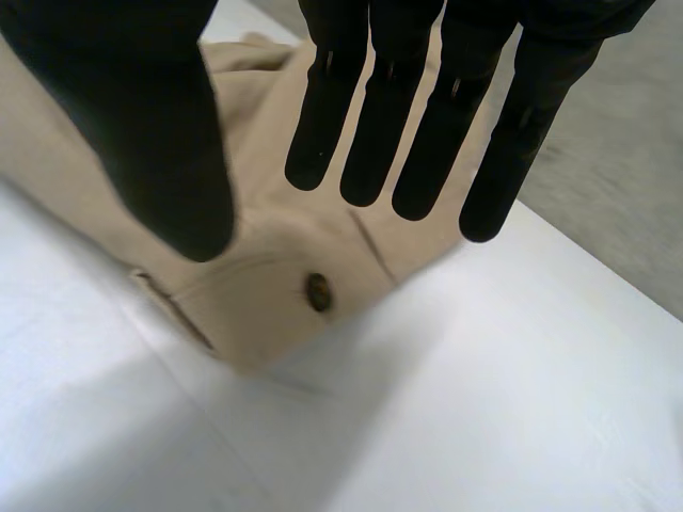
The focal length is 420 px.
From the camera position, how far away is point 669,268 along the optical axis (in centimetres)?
51.3

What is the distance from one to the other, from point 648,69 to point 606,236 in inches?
7.80

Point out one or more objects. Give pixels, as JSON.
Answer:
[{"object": "dark button", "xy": [317, 291]}]

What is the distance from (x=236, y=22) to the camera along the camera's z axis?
0.64 m

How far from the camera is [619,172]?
0.51 meters

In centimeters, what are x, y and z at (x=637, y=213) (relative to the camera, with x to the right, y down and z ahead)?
(37.0, -4.8, 51.4)

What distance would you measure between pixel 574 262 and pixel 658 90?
0.700 feet

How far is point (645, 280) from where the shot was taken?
1.739 feet

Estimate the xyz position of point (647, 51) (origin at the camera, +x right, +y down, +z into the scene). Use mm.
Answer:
(344, -223, 462)

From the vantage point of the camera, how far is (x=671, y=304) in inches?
20.52

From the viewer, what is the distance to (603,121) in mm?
508

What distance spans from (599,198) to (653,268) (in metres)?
0.11

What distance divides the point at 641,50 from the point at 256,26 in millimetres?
532

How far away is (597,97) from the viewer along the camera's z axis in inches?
19.86

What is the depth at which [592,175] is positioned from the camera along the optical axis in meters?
0.53
